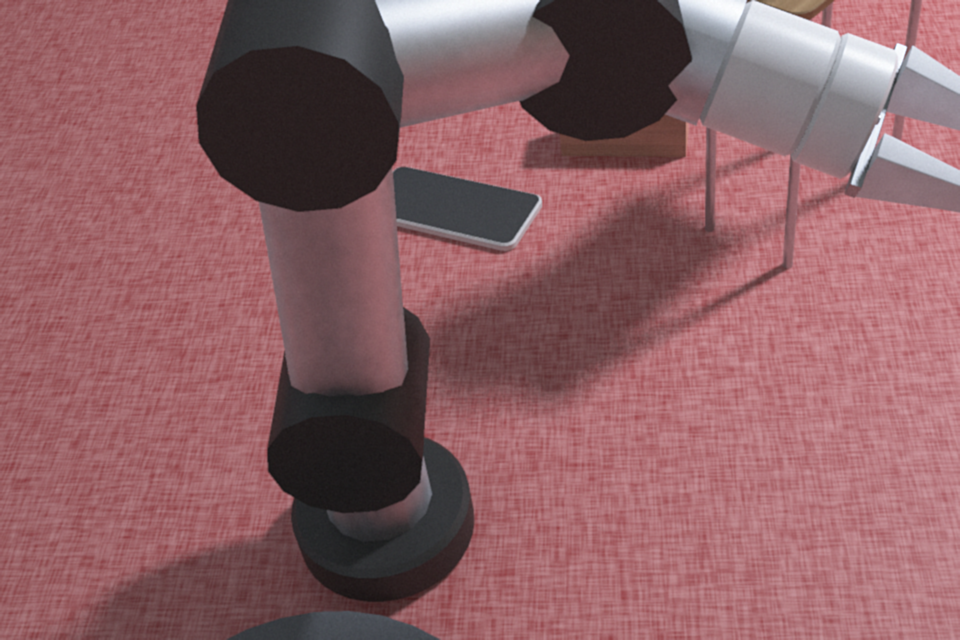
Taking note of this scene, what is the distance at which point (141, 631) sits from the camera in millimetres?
808

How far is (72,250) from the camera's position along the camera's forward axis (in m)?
1.094

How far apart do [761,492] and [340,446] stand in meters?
0.295

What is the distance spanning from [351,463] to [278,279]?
12.5cm

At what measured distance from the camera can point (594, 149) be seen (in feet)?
3.604

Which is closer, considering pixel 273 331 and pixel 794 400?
pixel 794 400

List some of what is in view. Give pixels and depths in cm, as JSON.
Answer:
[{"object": "phone", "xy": [462, 208], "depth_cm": 106.1}]

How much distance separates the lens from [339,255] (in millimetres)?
624

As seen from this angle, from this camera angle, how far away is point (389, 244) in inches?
25.40

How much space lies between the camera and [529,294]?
98.9 cm

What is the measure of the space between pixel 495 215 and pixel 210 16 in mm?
492

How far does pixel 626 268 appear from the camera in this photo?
0.997 metres

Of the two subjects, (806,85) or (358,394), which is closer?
(806,85)

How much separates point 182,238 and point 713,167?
457 mm

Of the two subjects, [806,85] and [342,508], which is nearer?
[806,85]

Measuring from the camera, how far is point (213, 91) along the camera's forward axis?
0.539 metres

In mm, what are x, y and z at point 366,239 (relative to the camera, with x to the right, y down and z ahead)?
(-57, -40, 626)

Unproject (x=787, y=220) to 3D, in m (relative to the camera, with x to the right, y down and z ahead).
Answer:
(0.231, -0.075, 0.943)
